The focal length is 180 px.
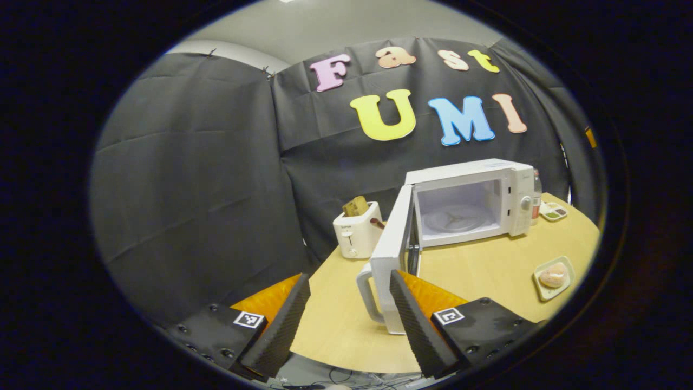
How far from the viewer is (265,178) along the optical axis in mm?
865

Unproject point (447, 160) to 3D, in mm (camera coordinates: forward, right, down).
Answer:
(816, 561, -238)

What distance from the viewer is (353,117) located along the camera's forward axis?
34.76 inches

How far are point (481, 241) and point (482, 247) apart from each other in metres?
0.042

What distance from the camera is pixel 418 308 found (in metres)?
0.076

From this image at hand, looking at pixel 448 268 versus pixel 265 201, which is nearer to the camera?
pixel 448 268

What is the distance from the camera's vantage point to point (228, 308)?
0.063 meters

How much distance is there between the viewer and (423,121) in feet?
2.615

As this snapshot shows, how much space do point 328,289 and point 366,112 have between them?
3.182 feet

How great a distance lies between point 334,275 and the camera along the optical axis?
542mm

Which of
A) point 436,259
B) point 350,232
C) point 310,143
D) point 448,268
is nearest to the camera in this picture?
point 448,268

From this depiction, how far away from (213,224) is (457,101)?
1476 millimetres

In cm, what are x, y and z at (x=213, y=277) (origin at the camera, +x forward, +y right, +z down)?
(53.6, -60.0, 40.5)

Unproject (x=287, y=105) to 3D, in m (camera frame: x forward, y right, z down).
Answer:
(0.947, -0.382, -0.695)

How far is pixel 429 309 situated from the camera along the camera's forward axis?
7.4 centimetres

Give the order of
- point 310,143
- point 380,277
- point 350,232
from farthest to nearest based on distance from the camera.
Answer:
point 310,143 > point 350,232 > point 380,277

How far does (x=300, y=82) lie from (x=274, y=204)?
958mm

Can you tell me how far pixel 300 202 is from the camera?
103.1 cm

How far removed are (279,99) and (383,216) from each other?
1.097 meters

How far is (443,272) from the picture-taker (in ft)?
1.293

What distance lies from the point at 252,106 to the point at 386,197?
1.019 m

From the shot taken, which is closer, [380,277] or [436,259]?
[380,277]

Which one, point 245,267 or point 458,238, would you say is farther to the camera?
point 245,267
